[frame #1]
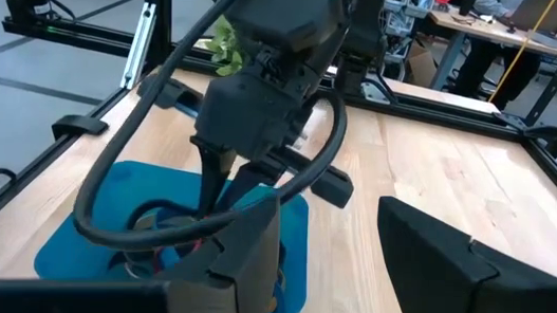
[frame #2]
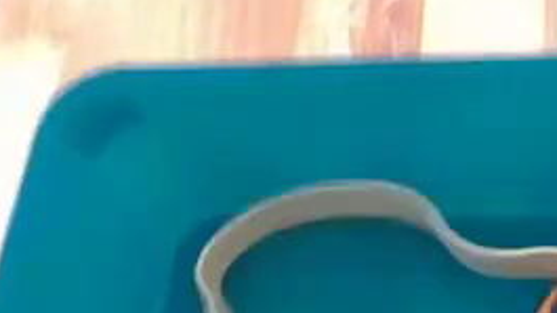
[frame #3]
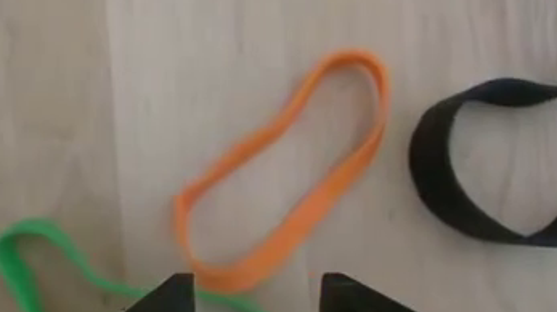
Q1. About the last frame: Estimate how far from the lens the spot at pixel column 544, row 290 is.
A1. 15.5 centimeters

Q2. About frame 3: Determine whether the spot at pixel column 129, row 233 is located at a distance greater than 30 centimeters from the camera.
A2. no

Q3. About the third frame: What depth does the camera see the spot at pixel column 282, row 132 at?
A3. 14.1 centimeters

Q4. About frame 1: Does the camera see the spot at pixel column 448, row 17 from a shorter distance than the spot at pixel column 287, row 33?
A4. no

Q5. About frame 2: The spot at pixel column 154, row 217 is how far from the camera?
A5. 20.7 centimeters

